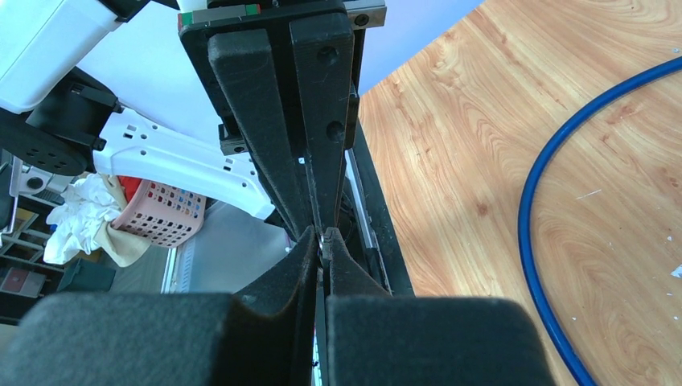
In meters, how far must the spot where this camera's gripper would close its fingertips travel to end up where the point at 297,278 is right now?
0.06

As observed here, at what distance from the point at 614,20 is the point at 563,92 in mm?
106

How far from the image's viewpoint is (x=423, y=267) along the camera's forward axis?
42.5cm

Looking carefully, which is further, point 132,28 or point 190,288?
point 190,288

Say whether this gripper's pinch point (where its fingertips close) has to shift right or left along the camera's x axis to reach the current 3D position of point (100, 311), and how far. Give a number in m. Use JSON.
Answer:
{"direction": "left", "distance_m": 0.017}

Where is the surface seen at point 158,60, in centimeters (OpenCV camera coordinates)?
(-31.4, -22.8, 60.0)

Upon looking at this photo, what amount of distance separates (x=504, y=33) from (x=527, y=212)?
11.83 inches

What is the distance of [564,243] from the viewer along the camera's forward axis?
1.108 feet

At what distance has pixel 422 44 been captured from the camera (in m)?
0.64

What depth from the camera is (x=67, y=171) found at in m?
0.36

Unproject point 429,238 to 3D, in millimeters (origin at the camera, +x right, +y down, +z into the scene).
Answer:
(116, 60, 438)

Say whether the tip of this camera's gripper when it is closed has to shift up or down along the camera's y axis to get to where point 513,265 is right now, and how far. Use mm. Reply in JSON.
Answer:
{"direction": "down", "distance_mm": 59}

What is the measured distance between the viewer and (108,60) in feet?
1.90

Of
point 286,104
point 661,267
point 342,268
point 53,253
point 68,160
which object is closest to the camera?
point 342,268

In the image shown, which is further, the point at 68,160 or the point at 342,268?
the point at 68,160

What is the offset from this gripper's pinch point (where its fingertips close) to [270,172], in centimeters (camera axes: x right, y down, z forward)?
(-2.3, -2.7, 0.0)

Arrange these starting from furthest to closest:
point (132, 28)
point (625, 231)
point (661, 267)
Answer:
1. point (132, 28)
2. point (625, 231)
3. point (661, 267)

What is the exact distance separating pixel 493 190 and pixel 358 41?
0.32 metres

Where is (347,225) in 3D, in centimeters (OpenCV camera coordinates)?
(1.5, 5.1, 51.2)

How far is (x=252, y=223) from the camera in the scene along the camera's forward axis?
716 mm

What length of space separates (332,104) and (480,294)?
1.043ft

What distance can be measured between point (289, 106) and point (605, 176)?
0.35 metres

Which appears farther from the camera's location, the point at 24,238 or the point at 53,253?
the point at 24,238

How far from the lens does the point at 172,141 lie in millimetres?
391

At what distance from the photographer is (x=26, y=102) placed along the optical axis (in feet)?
0.94

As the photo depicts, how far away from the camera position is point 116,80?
607 mm

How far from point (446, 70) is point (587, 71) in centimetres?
19.9
